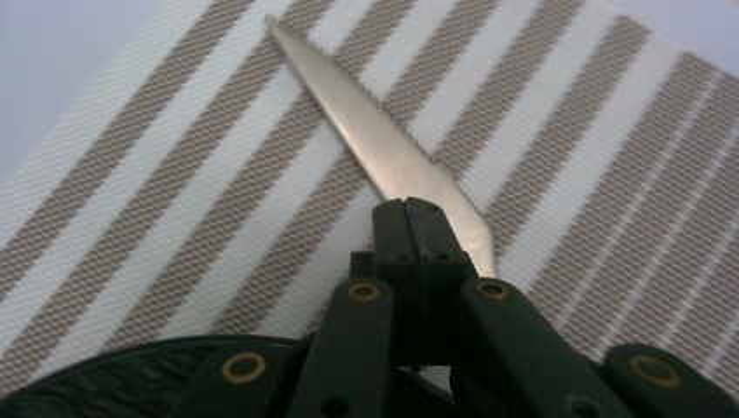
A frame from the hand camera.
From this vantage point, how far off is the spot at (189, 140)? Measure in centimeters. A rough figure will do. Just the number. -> 12
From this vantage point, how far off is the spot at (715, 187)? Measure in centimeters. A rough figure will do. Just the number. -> 11
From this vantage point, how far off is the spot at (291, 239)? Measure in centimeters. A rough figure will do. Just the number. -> 11
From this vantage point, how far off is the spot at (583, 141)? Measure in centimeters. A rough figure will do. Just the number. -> 12
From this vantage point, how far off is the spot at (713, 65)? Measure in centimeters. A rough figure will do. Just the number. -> 12
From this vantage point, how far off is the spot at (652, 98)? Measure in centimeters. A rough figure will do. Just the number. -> 12
